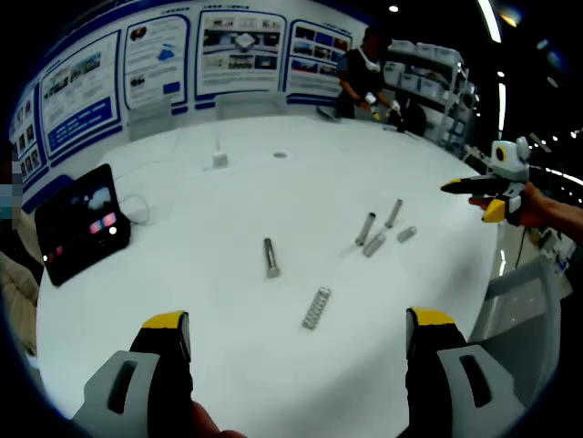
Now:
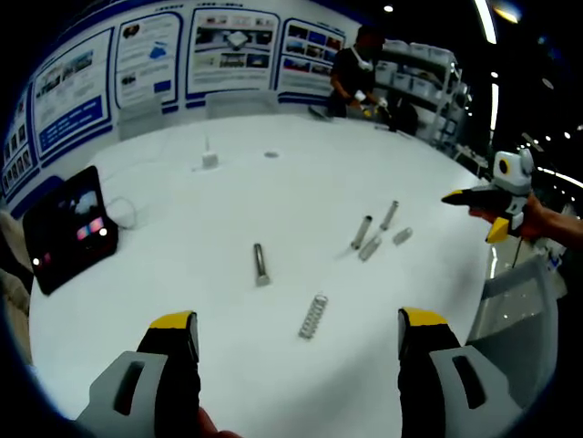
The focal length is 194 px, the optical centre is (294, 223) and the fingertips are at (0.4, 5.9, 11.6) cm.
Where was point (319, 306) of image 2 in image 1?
[322, 298]
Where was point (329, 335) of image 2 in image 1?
[332, 326]
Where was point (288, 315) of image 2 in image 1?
[293, 306]
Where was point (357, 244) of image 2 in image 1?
[361, 240]
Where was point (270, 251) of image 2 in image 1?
[279, 246]
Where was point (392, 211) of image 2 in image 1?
[396, 209]
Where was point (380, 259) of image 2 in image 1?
[384, 256]
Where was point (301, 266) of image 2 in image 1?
[308, 261]
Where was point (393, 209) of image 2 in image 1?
[397, 207]
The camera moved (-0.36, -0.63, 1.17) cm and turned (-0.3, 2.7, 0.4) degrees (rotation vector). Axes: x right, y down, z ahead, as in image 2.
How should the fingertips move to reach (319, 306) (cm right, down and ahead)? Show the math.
Same point in image 1: (322, 298)
Lens distortion: small
Corrected for the turn = (322, 298) rotated by (0.3, -2.7, -0.4) degrees = (313, 296)
Shift in y = 296 - 306 = -10 px
Pixels from centre = 296 - 223 = 73 px
Depth = (focal length · move down - pixels from centre · move ahead) / shift = (194 · (-0.63) - 73 · 1.17) / (-10) = (-122.22 - 85.41) / (-10) = -207.63 / (-10) = 20.8 cm
Right of the camera ≈ 2.8 cm
Down from the camera ≈ 9.5 cm
From the fingertips = (right, down, depth) - fingertips = (2.8, 9.5, 20.8) - (0.4, 5.9, 11.6) = (2.4, 3.6, 9.2) cm
Between the fingers? no
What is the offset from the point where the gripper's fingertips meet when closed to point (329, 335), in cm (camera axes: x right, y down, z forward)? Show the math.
Same point in image 1: (332, 326)
Lens distortion: too large to triangulate
Depth ≈ 18.1 cm
Right of the camera ≈ 3.7 cm
Down from the camera ≈ 12.0 cm
From the fingertips = (right, down, depth) - fingertips = (3.7, 12.0, 18.1) - (0.4, 5.9, 11.6) = (3.3, 6.1, 6.5) cm
Between the fingers? no
